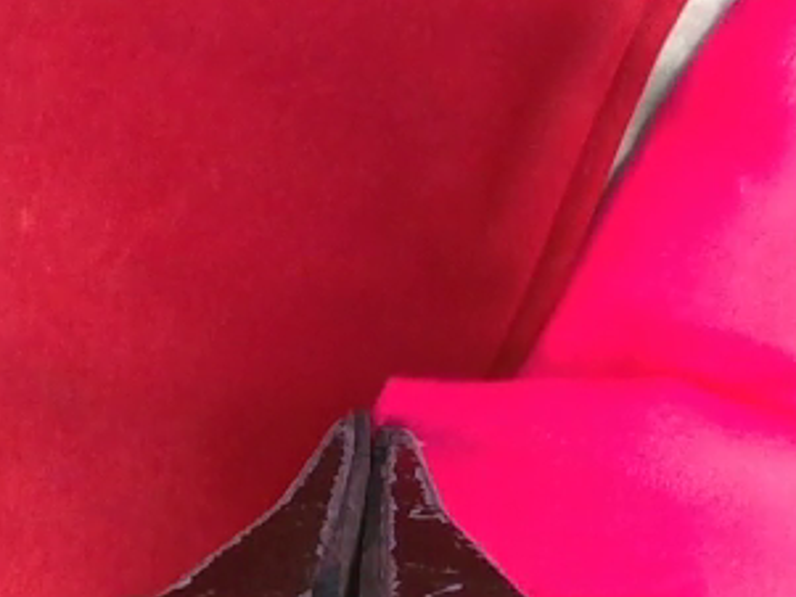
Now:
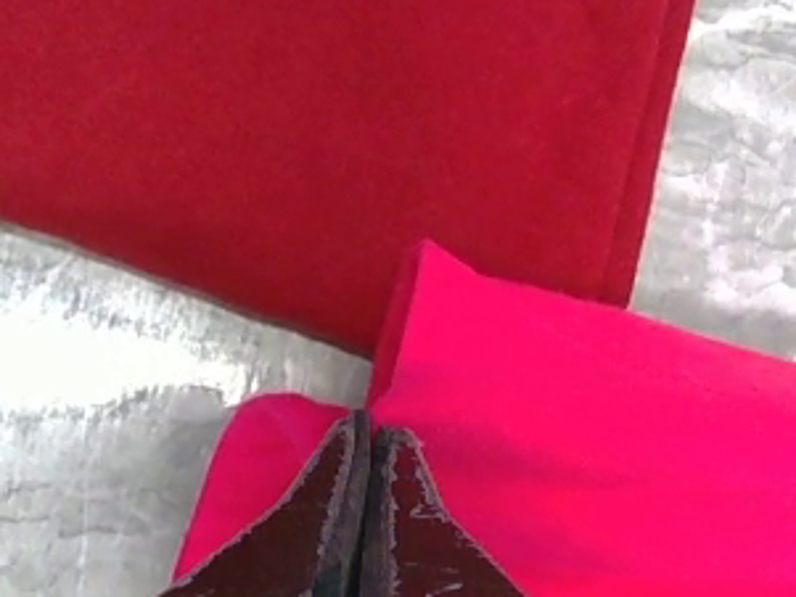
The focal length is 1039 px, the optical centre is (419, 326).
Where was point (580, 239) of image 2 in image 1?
hidden
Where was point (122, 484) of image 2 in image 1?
out of view
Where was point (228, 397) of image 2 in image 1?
out of view
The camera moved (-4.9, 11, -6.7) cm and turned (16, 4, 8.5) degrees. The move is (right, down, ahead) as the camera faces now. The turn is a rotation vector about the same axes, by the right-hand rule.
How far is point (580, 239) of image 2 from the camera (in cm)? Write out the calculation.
In image 1: hidden, so can't triangulate
Depth ≈ 22.9 cm
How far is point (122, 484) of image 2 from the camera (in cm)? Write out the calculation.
In image 1: out of view, so can't triangulate
Depth ≈ 21.6 cm
